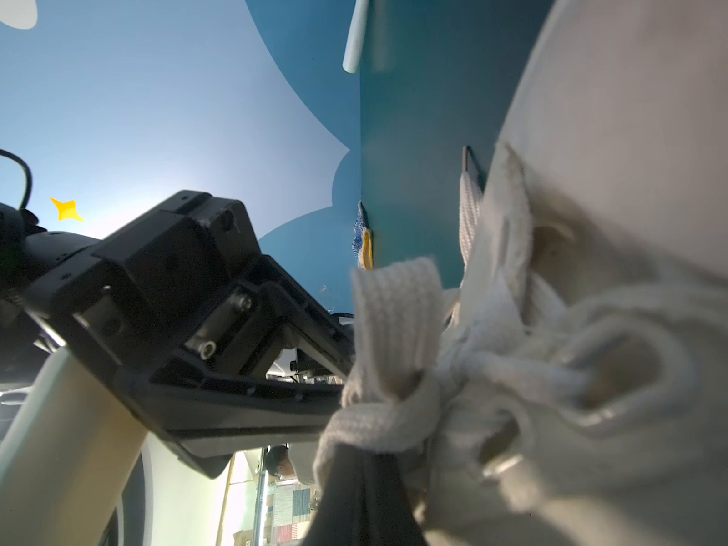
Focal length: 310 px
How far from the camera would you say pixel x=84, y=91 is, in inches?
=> Maybe 20.8 in.
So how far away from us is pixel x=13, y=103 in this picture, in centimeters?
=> Looks like 53.5 cm.
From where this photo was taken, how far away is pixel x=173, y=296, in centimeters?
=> It's roughly 10.7 cm from the lens.
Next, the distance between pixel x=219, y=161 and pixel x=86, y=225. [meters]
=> It's about 0.360 m.
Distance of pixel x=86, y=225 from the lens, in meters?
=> Close to 0.684 m.
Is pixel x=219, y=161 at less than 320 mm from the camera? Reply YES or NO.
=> NO.
